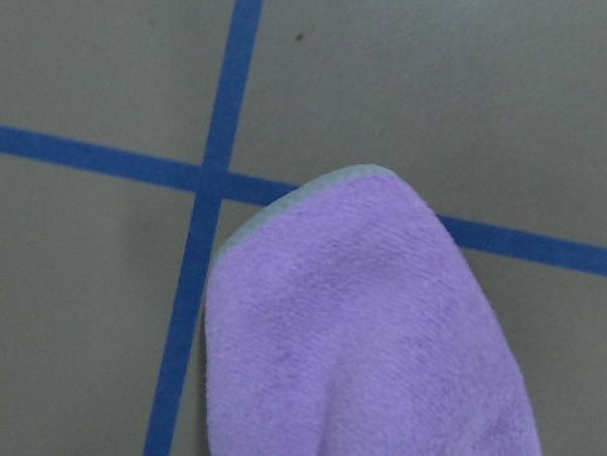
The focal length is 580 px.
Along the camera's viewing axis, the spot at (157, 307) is 0.218 meters out.
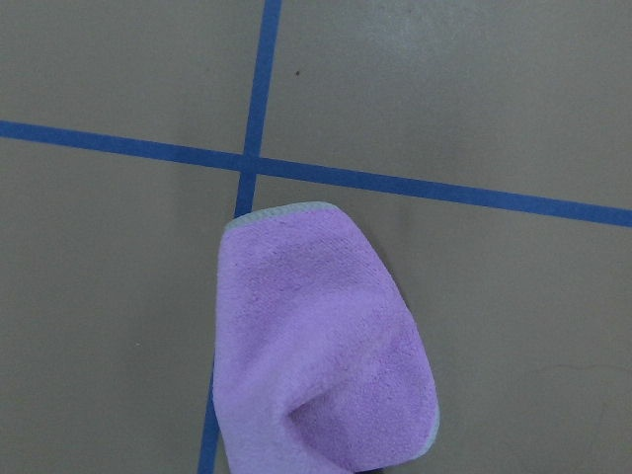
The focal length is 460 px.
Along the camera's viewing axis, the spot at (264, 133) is 0.274 meters out.
